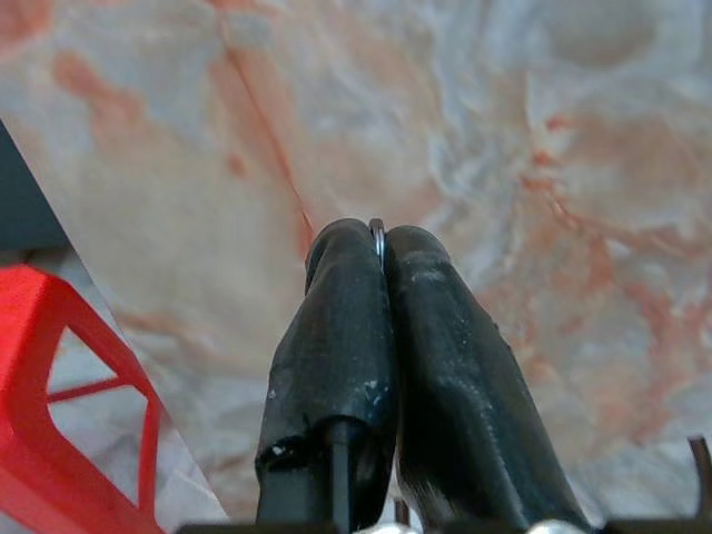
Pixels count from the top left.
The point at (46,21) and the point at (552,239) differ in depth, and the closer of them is the point at (46,21).
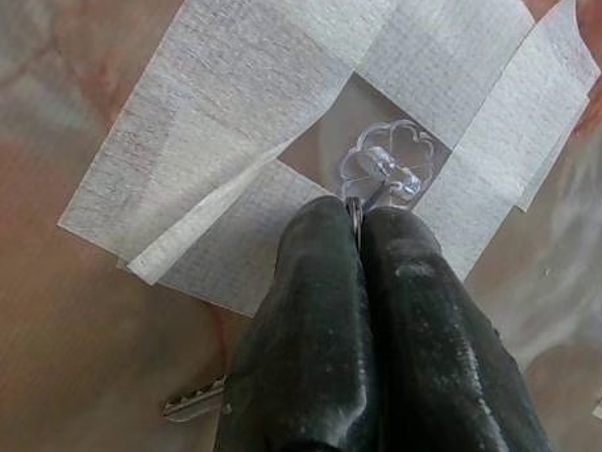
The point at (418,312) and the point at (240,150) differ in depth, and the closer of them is the point at (418,312).
